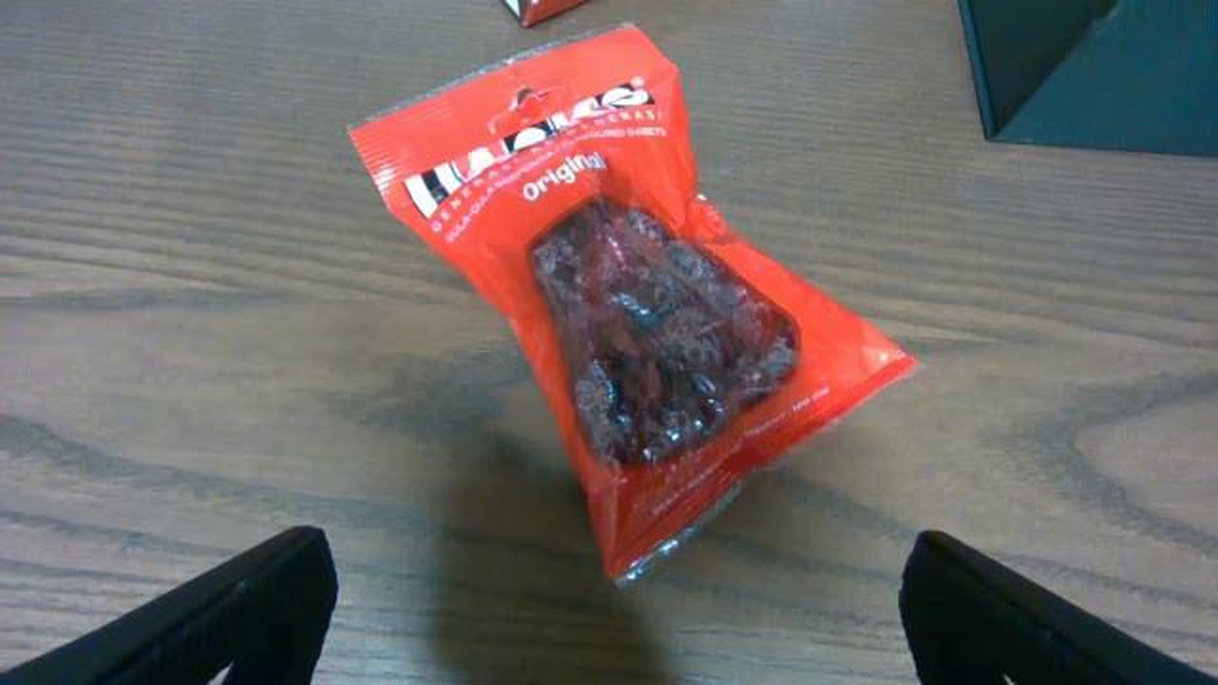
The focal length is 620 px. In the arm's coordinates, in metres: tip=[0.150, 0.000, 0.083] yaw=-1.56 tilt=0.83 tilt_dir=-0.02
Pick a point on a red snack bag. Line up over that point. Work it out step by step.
Red snack bag: at (619, 314)
Spot straight below the gripper: (598, 574)
Error right in the picture ≈ 0.005 m
Error up in the picture ≈ 0.070 m
Picture right, in the arm's axes = (cos(yaw), sin(yaw)) = (cos(-1.56), sin(-1.56)) = (0.011, -1.000)
Picture up, in the arm's axes = (-sin(yaw), cos(yaw)) = (1.000, 0.011)
Move = error right · picture right + error up · picture up = 0.005 · (0.011, -1.000) + 0.070 · (1.000, 0.011) = (0.070, -0.004) m
Goal = tip + move = (0.150, 0.000) + (0.070, -0.004) = (0.220, -0.004) m
Length of the move = √(0.070² + (-0.004)²) = 0.070 m
Lined up already (within 0.02 m)? 0.070 ≥ 0.02, so no
